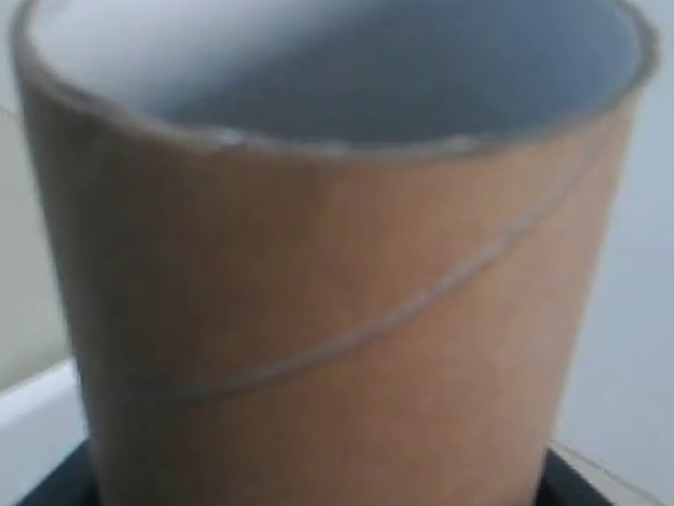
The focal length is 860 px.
Along the viewing direction, how far away is point (x=356, y=431), in centimeters? Digits only. 6.8
Depth to point (x=666, y=450), please. Give it in centimeters. Digits only. 52.2
Say how far point (x=205, y=20) is from point (x=666, y=450). Give it in centimeters. Digits only. 50.2
Looking at this photo, is point (x=289, y=328) farther from the camera than point (x=205, y=20)? Answer yes or no. no
